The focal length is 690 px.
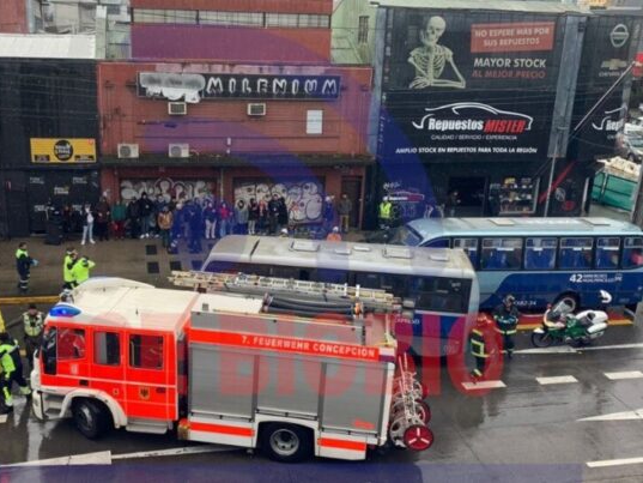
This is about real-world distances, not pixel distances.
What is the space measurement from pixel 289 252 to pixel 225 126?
9572 millimetres

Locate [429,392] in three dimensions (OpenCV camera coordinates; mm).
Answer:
(2301, 3234, 14983)

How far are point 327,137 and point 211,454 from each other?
49.6 ft

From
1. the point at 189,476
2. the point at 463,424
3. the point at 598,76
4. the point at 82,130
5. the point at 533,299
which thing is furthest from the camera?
the point at 598,76

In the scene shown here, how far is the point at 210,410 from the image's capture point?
38.3 feet

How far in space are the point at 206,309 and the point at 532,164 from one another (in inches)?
779

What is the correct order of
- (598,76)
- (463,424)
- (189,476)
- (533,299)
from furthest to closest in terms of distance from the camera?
(598,76) > (533,299) > (463,424) > (189,476)

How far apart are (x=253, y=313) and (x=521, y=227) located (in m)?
9.75

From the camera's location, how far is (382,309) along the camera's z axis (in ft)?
40.9

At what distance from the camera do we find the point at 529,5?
26900mm

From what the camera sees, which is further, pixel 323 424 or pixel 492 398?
pixel 492 398

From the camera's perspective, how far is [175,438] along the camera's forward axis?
41.0 ft

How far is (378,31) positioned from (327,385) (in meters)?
16.4

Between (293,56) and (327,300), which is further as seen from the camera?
(293,56)

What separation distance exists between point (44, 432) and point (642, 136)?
153 feet

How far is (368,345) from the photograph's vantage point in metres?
11.3

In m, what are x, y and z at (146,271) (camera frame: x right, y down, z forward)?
(-5.45, 0.94, 21.28)

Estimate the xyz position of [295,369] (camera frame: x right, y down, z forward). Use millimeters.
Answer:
(-437, 2114, 11393)

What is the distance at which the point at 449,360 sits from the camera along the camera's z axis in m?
16.5

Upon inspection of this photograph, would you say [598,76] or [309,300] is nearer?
[309,300]

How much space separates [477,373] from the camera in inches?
622

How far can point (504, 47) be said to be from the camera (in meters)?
25.9

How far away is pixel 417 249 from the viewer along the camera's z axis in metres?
16.4
